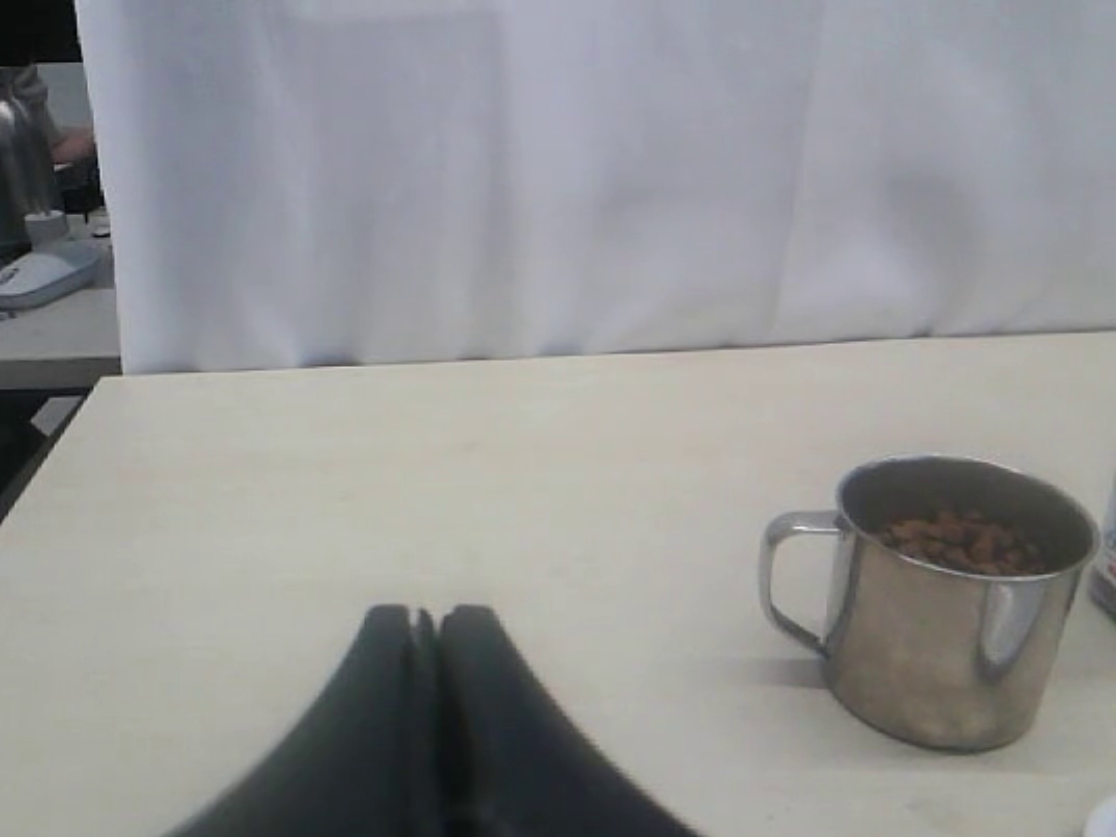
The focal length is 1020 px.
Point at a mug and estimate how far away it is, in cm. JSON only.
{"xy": [937, 654], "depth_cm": 35.2}
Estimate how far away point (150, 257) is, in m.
0.664
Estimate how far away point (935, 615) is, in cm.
34.5
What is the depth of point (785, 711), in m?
0.393
